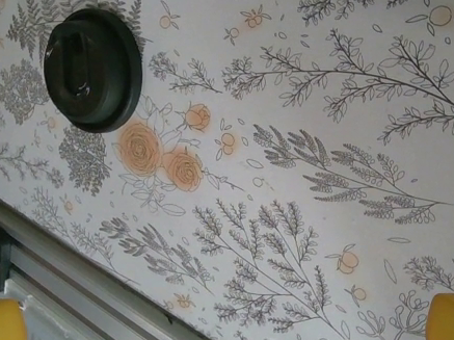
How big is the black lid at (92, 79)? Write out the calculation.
Real size ≈ 8.7 cm
Edges: (92, 8), (92, 131)
Size in the image = 131 - 8 = 123 px
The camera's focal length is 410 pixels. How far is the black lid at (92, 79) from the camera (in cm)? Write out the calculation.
Distance = focal length × real size / size in the image = 410 × 8.7 / 123 = 29.0 cm
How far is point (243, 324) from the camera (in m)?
0.276
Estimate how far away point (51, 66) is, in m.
0.297
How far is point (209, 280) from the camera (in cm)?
28.4
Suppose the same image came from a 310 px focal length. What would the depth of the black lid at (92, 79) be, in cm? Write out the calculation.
Distance = focal length × real size / size in the image = 310 × 8.7 / 123 = 21.9 cm
